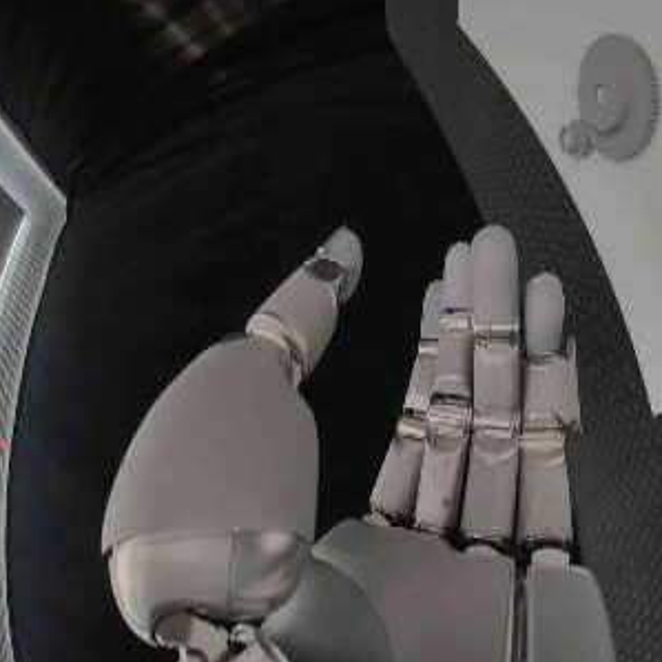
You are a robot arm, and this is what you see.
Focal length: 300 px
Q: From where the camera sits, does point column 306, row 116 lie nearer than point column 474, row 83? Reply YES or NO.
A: NO.
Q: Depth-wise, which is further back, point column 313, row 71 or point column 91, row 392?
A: Point column 313, row 71.
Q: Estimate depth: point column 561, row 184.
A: 189mm.
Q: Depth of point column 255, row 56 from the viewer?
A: 1155mm.
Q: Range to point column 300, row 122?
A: 1012mm.
